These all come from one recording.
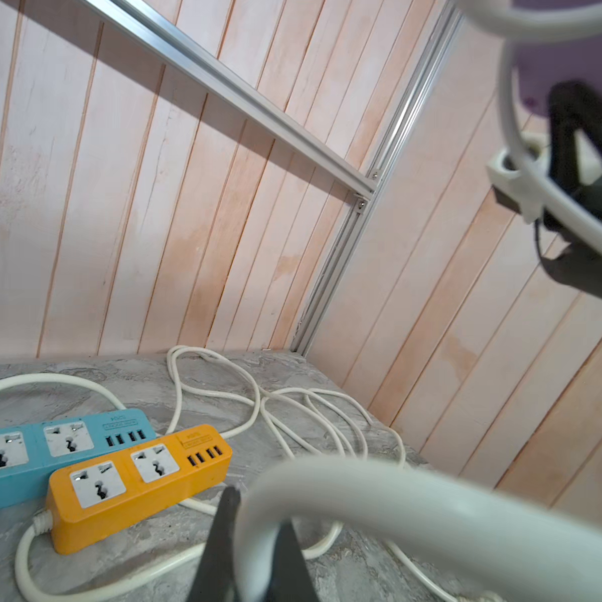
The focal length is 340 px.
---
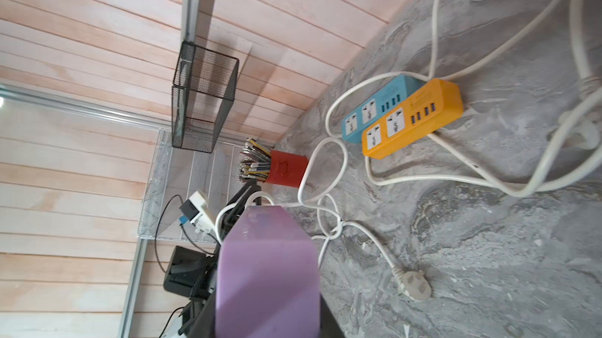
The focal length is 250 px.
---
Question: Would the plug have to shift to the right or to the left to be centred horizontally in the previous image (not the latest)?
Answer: right

